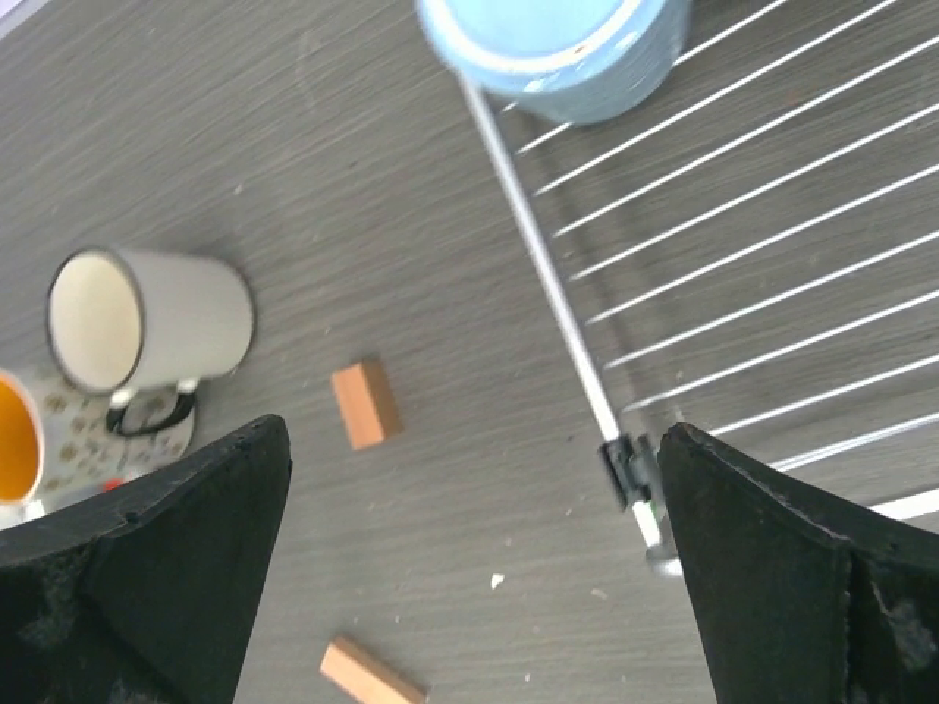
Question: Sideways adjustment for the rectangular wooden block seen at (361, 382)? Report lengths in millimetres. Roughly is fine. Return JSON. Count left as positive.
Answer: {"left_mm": 73}

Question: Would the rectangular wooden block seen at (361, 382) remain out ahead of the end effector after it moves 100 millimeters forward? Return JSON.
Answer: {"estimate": true}

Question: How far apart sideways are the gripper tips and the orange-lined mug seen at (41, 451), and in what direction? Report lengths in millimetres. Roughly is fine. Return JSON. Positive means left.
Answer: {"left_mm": 261}

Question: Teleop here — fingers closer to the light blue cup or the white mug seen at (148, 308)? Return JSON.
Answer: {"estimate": "light blue cup"}

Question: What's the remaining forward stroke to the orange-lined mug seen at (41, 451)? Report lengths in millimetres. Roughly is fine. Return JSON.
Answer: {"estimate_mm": 118}

